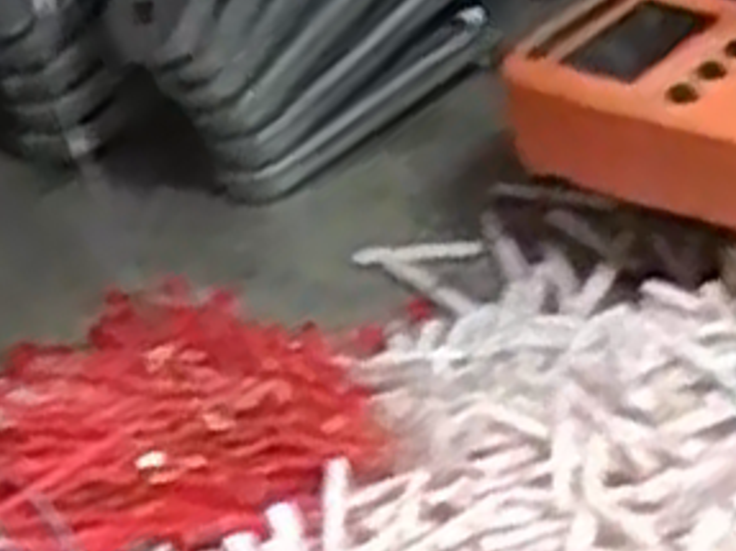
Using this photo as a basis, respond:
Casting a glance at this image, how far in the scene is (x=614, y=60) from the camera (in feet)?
1.649

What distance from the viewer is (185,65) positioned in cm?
53.3

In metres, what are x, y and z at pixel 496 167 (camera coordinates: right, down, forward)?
(0.039, -0.033, 0.550)

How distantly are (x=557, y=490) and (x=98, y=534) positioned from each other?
11.8 centimetres

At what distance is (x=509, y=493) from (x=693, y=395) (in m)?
0.050

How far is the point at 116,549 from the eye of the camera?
0.459 metres

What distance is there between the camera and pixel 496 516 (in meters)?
0.426

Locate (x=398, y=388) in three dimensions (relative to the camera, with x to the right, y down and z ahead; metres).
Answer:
(0.008, 0.029, 0.477)

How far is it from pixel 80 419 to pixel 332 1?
0.481 feet

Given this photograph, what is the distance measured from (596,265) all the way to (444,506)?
0.104 meters

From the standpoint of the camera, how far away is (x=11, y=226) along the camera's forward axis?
586 mm

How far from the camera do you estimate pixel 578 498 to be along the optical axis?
42.0 centimetres

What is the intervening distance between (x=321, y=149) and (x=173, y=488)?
15.0 cm

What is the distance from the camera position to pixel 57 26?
1.876 ft

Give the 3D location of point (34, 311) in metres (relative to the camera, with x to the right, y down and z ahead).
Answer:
(-0.108, 0.012, 0.607)

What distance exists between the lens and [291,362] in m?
0.480

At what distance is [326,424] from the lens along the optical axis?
0.457 m
